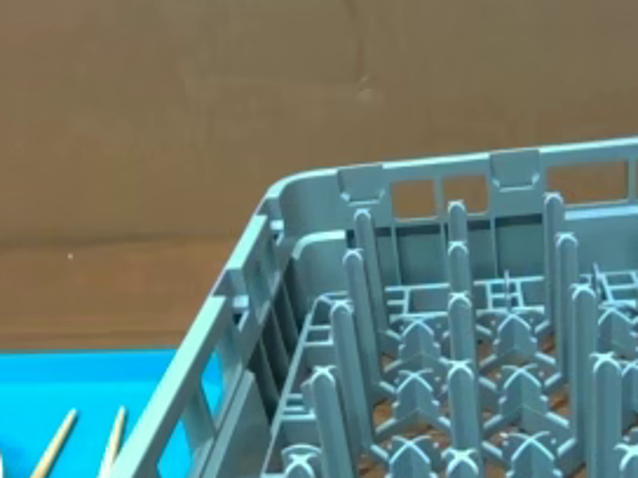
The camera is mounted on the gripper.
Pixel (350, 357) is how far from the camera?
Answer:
about 34.4 centimeters
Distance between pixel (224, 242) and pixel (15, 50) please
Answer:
about 24.2 centimeters
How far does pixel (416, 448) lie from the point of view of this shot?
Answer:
about 32.9 centimeters
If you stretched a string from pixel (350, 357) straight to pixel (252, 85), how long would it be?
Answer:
about 33.1 centimeters
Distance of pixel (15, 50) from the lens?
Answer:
about 65.8 centimeters
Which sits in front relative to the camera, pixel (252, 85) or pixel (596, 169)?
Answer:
pixel (596, 169)
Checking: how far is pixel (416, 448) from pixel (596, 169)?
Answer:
about 22.1 centimeters
